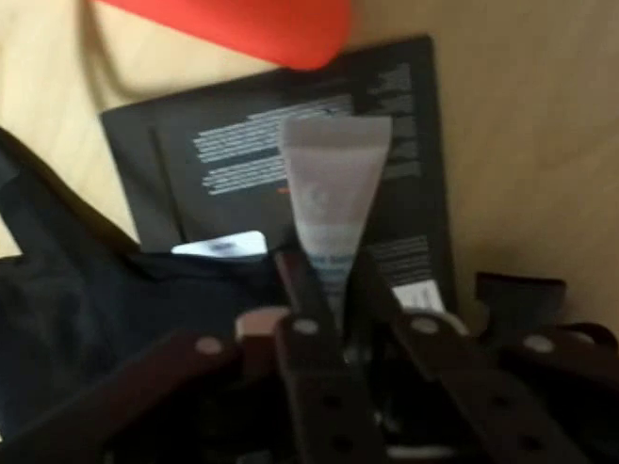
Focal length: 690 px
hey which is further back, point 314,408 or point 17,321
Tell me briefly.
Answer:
Out of point 314,408 and point 17,321, the one further from the camera is point 17,321.
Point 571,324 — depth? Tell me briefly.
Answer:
Point 571,324 is at a depth of 33.1 centimetres.
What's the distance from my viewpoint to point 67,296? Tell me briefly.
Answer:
The z-distance from the camera to point 67,296 is 27.6 centimetres.
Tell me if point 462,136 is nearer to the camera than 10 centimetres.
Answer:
Nope.
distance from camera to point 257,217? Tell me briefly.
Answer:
The estimated depth of point 257,217 from the camera is 28.0 centimetres.
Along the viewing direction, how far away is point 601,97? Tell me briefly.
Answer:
Looking through the camera, point 601,97 is about 27.7 centimetres away.
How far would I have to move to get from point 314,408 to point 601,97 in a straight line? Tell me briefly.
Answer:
Straight-line distance, point 314,408 to point 601,97: 22.2 centimetres.
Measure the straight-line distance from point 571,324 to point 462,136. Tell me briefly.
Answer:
The vector from point 571,324 to point 462,136 has a length of 10.9 centimetres.
